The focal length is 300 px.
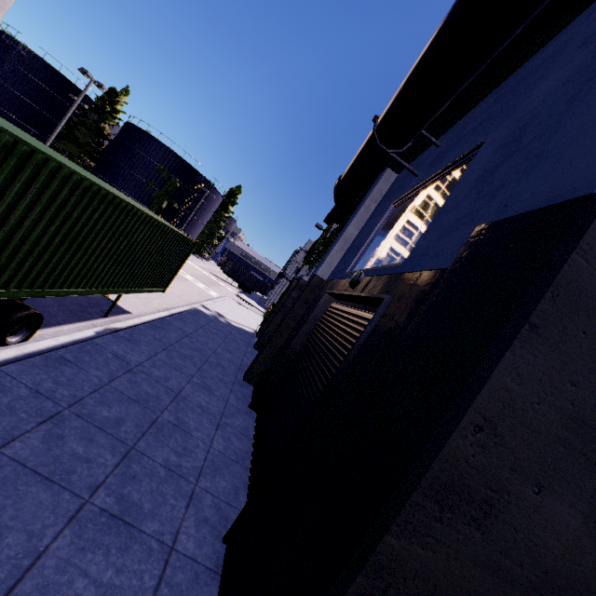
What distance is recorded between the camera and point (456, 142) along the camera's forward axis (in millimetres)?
6699

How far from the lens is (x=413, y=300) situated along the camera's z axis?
3.86 metres

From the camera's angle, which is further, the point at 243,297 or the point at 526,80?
the point at 243,297

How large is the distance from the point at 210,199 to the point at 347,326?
50.9m

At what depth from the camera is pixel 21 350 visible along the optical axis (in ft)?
17.9

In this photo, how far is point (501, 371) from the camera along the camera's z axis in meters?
1.52

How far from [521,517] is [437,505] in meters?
0.47

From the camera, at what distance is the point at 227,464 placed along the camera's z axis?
20.3ft

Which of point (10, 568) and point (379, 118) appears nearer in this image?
point (10, 568)

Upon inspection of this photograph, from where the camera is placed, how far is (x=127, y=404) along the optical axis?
19.5 ft

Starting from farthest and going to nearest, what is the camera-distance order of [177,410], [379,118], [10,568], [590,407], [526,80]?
1. [379,118]
2. [177,410]
3. [526,80]
4. [10,568]
5. [590,407]

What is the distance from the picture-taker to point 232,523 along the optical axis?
16.0 feet

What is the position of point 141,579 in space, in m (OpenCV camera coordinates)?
(-1.77, 3.18, 3.37)

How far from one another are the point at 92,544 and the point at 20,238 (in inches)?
168

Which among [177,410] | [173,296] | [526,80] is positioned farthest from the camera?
[173,296]

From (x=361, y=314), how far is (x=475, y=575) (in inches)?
191

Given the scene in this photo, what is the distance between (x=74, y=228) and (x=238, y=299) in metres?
34.4

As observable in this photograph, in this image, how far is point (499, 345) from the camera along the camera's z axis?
1544mm

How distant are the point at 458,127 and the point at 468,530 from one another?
341 inches

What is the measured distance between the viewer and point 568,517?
62.5 inches

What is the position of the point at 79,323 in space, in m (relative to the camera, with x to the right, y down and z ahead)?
(-6.03, 0.71, 8.23)

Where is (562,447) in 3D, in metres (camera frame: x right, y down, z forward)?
(1.39, 0.79, 1.57)

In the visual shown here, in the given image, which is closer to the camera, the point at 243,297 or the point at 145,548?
the point at 145,548
